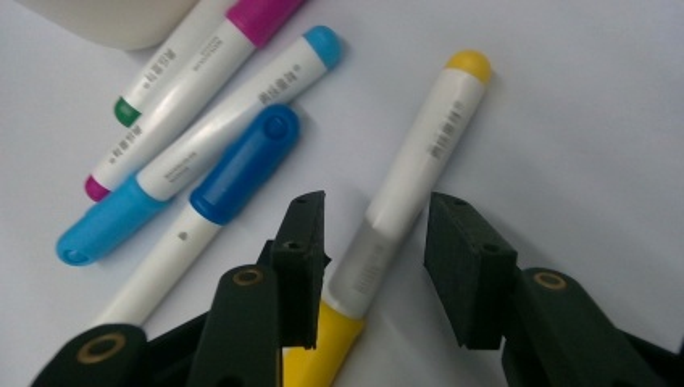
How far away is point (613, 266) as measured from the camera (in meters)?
0.100

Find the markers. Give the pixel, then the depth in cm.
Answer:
(200, 121), 13.3 cm

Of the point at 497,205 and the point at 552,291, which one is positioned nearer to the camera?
the point at 552,291

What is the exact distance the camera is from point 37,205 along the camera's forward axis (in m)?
0.162

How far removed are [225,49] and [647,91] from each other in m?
0.141

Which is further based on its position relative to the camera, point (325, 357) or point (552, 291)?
point (325, 357)

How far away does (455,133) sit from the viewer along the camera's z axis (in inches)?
4.46

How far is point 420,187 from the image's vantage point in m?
0.110

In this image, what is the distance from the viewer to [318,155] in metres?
0.129

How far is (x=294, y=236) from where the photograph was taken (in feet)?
0.249

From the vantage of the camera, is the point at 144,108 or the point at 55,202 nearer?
the point at 144,108

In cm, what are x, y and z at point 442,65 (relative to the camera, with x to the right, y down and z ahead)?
(3.5, -4.5, 12.2)

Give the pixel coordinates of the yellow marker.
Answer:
[420, 170]

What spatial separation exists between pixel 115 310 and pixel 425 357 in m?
0.115

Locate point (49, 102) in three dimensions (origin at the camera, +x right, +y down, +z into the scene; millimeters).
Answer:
(-143, -44, 170)

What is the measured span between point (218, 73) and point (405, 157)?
0.080m

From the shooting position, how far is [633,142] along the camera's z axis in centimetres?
10.3

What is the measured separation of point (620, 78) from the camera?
0.350ft

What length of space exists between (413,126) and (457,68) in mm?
23
